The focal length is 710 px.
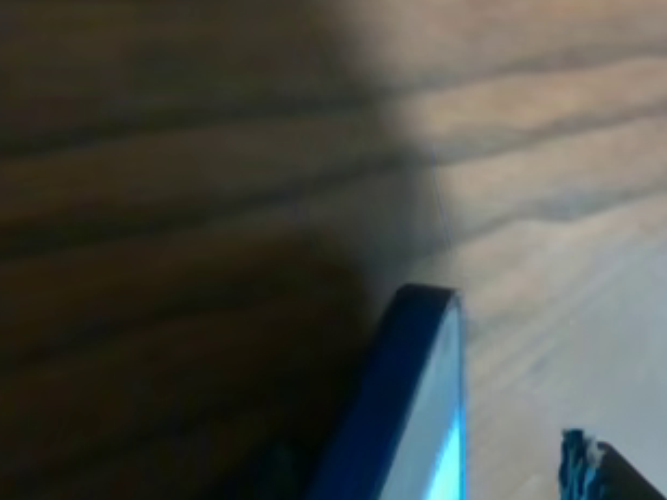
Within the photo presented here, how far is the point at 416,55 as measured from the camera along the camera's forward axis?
8.7cm

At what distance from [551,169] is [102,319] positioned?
0.245ft

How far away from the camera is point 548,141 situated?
111mm

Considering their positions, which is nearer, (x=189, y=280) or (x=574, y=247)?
(x=189, y=280)

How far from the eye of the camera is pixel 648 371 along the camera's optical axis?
180 mm

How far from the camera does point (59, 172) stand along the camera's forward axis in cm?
6.6

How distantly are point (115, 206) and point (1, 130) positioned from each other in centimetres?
1.2

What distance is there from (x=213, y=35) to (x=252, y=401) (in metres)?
0.045

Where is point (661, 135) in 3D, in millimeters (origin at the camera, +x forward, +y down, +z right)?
(136, -24, 67)

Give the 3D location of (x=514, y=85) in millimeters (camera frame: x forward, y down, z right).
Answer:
(100, -24, 27)

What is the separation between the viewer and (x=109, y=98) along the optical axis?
0.066m

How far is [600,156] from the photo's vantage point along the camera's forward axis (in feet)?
0.406

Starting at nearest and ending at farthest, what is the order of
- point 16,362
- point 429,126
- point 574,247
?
point 16,362 → point 429,126 → point 574,247

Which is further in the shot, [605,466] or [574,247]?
[574,247]

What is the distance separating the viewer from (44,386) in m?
0.073

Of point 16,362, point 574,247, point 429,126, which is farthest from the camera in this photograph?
point 574,247

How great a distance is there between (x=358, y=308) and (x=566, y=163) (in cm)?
4.7

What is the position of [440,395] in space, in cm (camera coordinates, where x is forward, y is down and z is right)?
(8.8, 1.8, 1.4)

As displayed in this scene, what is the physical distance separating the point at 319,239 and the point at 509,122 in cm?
3.7

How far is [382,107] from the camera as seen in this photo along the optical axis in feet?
0.283

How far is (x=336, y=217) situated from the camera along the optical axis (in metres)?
0.088

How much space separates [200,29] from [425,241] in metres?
0.046
